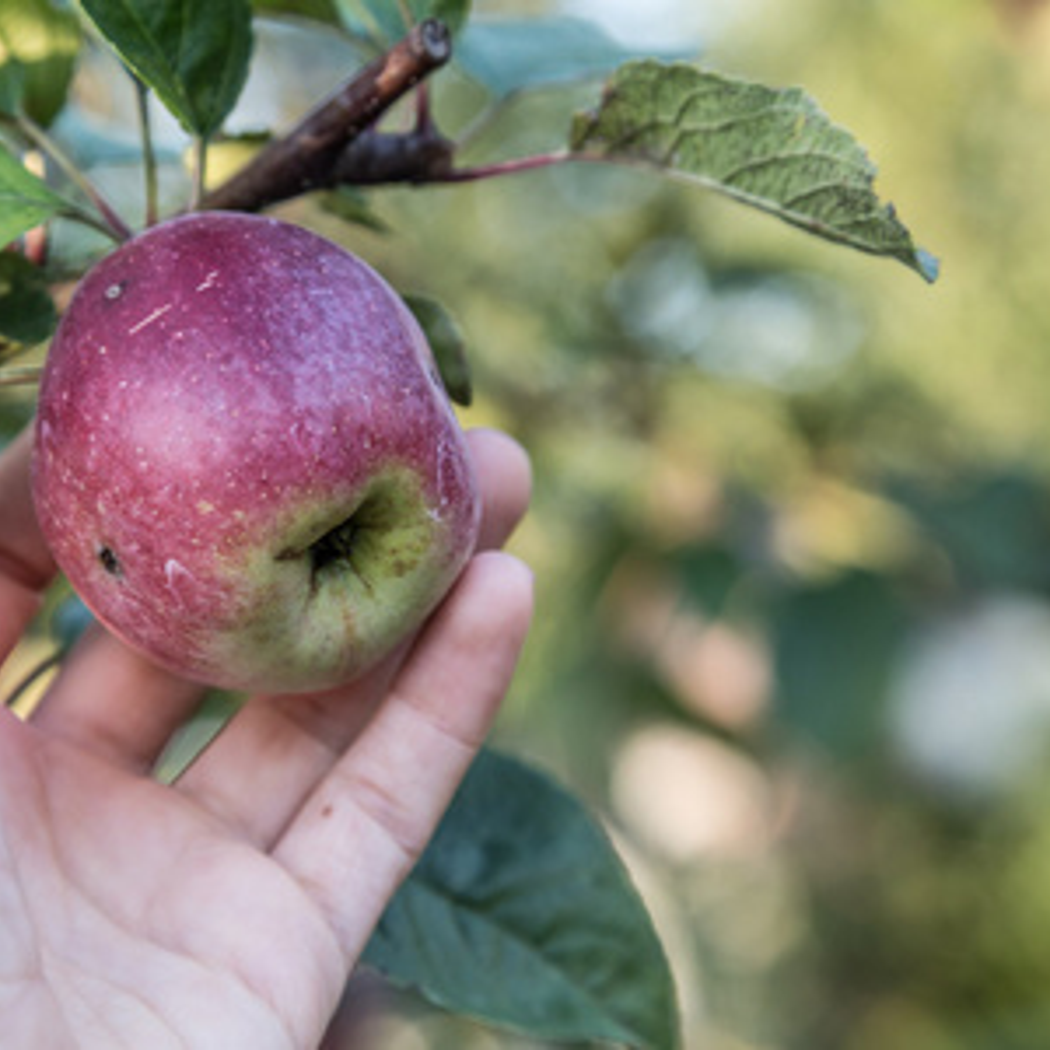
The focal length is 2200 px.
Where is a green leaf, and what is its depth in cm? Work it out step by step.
Pixel: (747, 152)
Edges: (607, 92), (936, 260)
Size in the image = sqrt((936 - 607)^2 + (260 - 92)^2) = 369 px
Real size: about 5.3 cm
Depth = focal length * real size / size in the image = 2200 * 5.3 / 369 = 31.6 cm
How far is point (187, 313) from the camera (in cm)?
30.0
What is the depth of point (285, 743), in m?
0.39
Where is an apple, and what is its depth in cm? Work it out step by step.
Pixel: (250, 456)
Edges: (148, 232), (351, 677)
Size in the image = sqrt((351 - 148)^2 + (677 - 232)^2) = 489 px
Real size: about 6.7 cm
Depth = focal length * real size / size in the image = 2200 * 6.7 / 489 = 30.1 cm
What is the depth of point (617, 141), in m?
0.33
